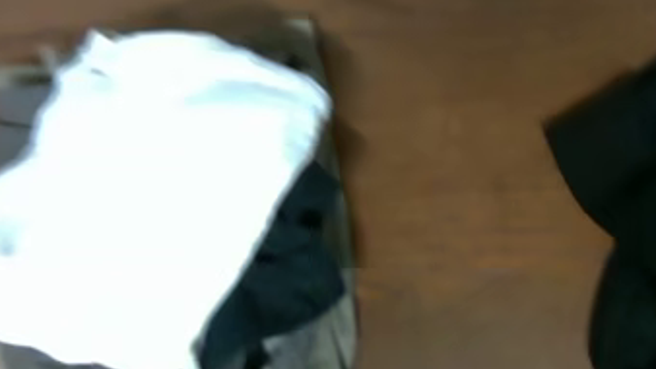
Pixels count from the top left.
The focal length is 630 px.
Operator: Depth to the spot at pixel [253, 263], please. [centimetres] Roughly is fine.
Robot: Depth: 42 centimetres.
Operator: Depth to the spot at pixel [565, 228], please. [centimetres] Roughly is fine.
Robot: The spot at pixel [565, 228] sits about 45 centimetres away.
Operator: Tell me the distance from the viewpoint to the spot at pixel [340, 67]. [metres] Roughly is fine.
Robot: About 0.53 metres from the camera.
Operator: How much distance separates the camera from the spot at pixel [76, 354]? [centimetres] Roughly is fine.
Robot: About 40 centimetres from the camera.
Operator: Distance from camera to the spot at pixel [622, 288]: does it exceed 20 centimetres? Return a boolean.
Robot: True
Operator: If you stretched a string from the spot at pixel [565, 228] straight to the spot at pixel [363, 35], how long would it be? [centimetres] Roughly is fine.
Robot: Close to 23 centimetres.
